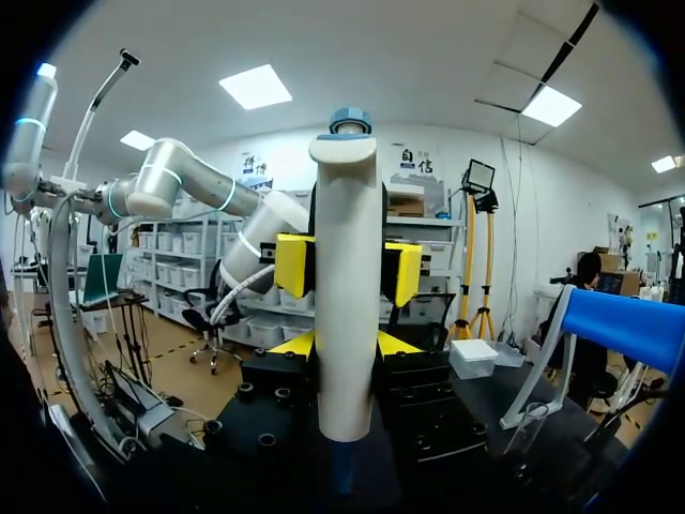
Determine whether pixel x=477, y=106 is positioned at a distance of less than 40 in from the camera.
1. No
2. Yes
1
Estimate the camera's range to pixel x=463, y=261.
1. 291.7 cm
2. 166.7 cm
2
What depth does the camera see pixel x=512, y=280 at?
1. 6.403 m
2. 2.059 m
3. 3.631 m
2
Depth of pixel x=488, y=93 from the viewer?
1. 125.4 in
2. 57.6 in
2
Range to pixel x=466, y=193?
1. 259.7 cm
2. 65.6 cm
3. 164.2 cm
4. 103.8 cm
3
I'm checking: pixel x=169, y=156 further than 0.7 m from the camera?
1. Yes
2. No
2
